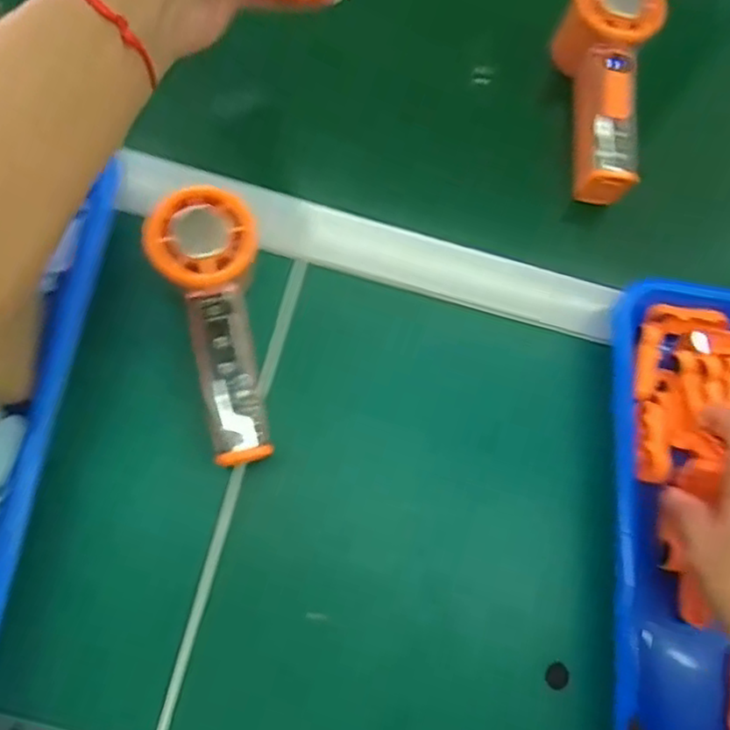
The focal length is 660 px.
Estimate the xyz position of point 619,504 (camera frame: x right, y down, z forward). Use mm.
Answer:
(149, 82, 387)

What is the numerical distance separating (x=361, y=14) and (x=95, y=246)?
0.351m

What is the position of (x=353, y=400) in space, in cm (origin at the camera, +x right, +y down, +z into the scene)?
(-0.7, 2.3, 42.1)

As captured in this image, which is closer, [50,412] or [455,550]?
[50,412]

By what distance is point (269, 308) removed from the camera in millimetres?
420

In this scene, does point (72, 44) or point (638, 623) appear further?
point (638, 623)

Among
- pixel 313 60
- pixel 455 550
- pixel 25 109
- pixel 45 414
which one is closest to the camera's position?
pixel 25 109

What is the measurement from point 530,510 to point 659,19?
1.090ft

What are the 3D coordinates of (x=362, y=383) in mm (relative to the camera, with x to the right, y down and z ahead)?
(-2, 12, 424)

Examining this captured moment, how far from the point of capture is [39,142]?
0.227 m

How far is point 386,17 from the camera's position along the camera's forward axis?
59.5cm

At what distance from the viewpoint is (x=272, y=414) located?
41.2 cm

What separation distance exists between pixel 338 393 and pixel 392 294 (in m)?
0.075

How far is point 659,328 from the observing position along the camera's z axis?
0.429 m

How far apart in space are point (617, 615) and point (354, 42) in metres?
0.515

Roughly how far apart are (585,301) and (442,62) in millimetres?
318

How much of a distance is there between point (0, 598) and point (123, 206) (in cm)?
22.5

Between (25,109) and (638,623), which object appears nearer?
(25,109)

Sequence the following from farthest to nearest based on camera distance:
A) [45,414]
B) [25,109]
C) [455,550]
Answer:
1. [455,550]
2. [45,414]
3. [25,109]

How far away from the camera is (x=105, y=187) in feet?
1.310

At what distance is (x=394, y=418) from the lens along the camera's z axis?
41.8cm

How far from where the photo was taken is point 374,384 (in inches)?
16.72

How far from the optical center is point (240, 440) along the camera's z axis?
14.02 inches
